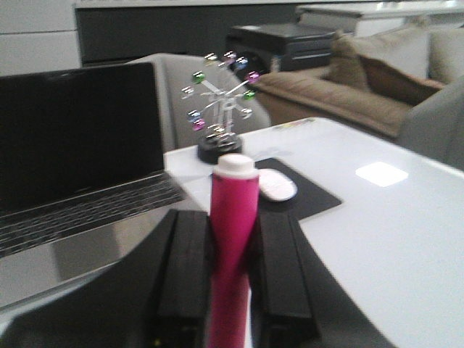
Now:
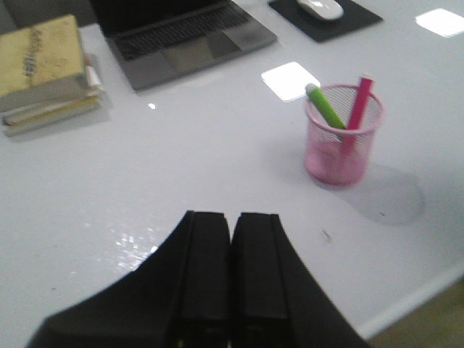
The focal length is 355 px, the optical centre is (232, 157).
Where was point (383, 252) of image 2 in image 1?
out of view
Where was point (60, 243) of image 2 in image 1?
out of view
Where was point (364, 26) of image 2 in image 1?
[323, 211]
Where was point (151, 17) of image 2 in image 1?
[56, 192]
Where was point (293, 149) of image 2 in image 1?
out of view
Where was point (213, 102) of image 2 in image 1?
hidden
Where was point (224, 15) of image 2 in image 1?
[155, 191]
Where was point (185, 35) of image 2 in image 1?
[96, 218]
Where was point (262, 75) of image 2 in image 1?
hidden
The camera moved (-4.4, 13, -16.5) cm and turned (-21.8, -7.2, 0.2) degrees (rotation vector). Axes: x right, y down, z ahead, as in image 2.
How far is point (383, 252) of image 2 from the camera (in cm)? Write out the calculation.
Match in image 1: out of view, so can't triangulate
Estimated depth ≈ 39.6 cm
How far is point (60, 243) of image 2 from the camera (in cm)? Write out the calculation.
Match in image 1: out of view, so can't triangulate
Estimated depth ≈ 43.6 cm
